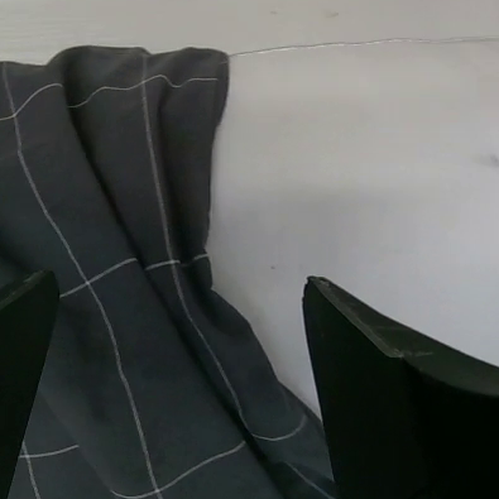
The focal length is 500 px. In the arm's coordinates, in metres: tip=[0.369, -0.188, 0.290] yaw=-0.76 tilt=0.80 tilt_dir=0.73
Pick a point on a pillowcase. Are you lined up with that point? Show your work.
Pillowcase: at (22, 238)
Going straight down, the gripper lands at: (170, 254)
Offset right in the image ≈ -0.067 m
Offset up in the image ≈ 0.005 m
Image right, in the arm's axes = (cos(yaw), sin(yaw)) = (cos(-0.76), sin(-0.76)) = (0.725, -0.689)
Image up, in the arm's axes = (-sin(yaw), cos(yaw)) = (0.689, 0.725)
Move = offset right × image right + offset up × image up = -0.067 × (0.725, -0.689) + 0.005 × (0.689, 0.725) = (-0.045, 0.050) m
Target = tip + move = (0.369, -0.188) + (-0.045, 0.050) = (0.324, -0.138) m
Distance to move = √((-0.045)² + 0.050²) = 0.067 m
Lined up (within 0.02 m)? 0.067 ≥ 0.02, so no
